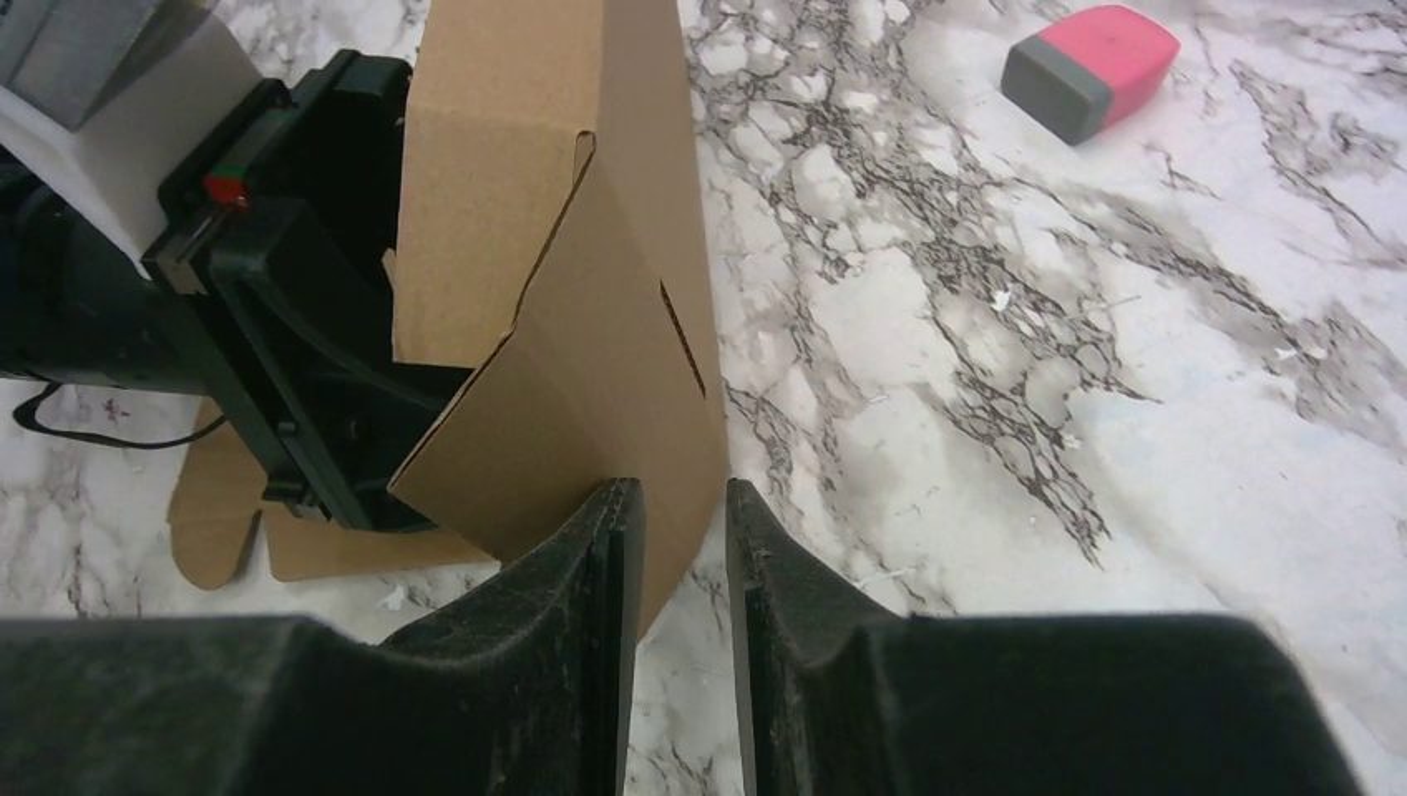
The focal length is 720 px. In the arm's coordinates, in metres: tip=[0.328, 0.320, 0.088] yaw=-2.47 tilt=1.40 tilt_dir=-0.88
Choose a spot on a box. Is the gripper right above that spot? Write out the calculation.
Box: at (550, 274)
Going straight down, the gripper lands at: (718, 590)
Gap right in the image ~ -0.014 m
Gap up in the image ~ 0.019 m
Image right, in the arm's axes = (cos(yaw), sin(yaw)) = (cos(-2.47), sin(-2.47)) = (-0.783, -0.622)
Image up, in the arm's axes = (-sin(yaw), cos(yaw)) = (0.622, -0.783)
Move = gap right * image right + gap up * image up = -0.014 * (-0.783, -0.622) + 0.019 * (0.622, -0.783) = (0.023, -0.006) m
New position = tip + move = (0.328, 0.320) + (0.023, -0.006) = (0.351, 0.314) m
Length of the move = sqrt(0.023**2 + (-0.006)**2) = 0.024 m
Lined up (within 0.02 m)? 0.024 >= 0.02, so no
